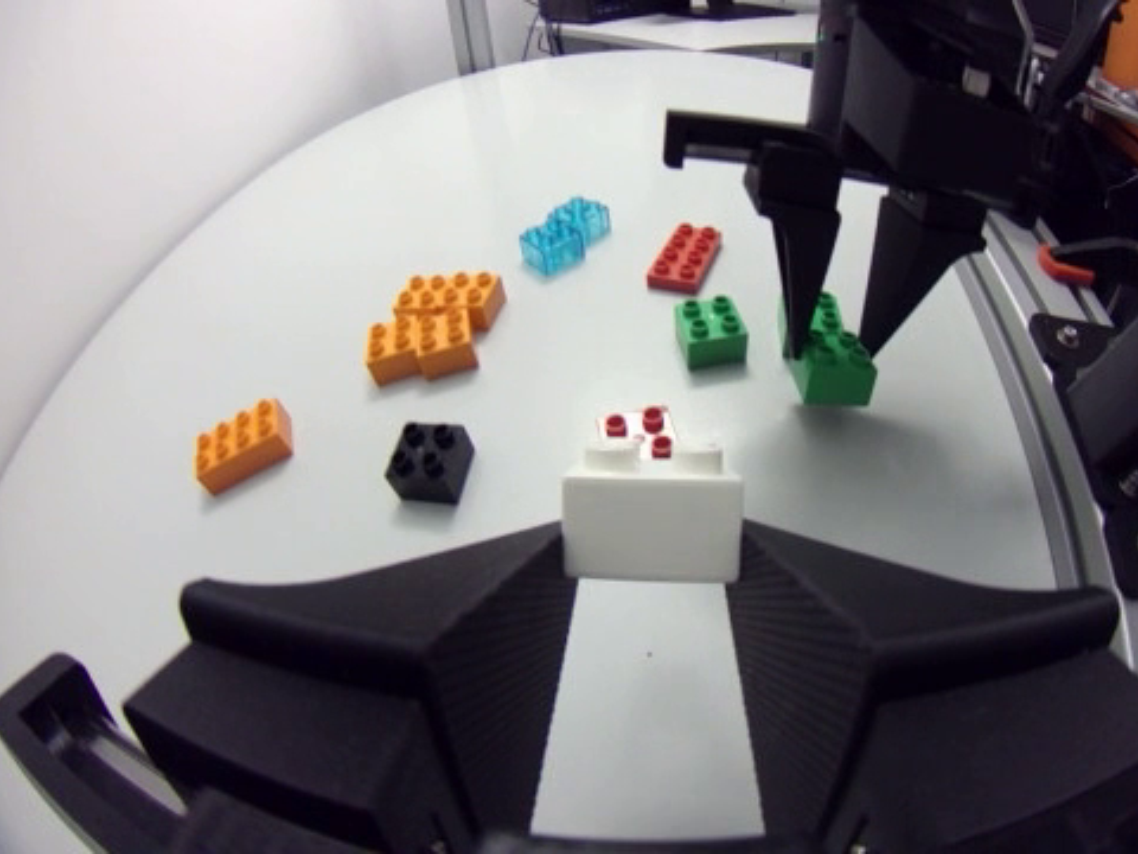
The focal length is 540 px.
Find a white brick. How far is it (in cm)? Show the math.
Location: (653, 515)
Opposite edges: (562, 512), (742, 517)
Span in pixels = √((742 − 562)² + (517 − 512)²) = 180 px
Physical span ≈ 3.3 cm
Depth = focal length × physical span / span in pixels = 540 × 3.3 / 180 = 9.9 cm
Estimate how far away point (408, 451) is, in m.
0.23
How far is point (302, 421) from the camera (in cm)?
26.7
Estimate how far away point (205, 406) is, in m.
0.28
